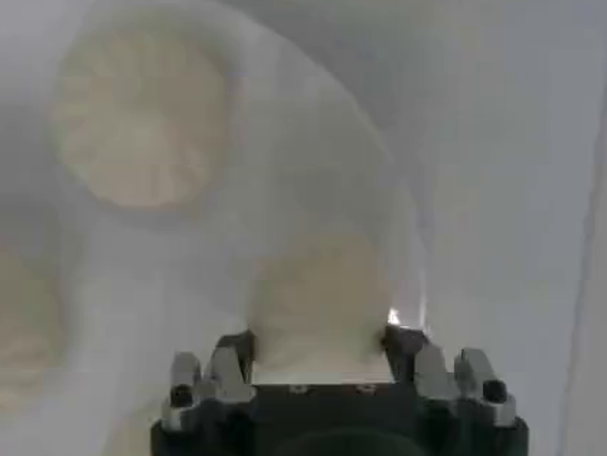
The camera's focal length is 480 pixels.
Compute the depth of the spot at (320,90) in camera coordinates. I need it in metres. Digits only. 0.246
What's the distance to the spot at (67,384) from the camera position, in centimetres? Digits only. 23.0
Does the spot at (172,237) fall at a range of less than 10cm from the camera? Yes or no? No
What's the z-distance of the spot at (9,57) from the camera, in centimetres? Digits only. 20.3
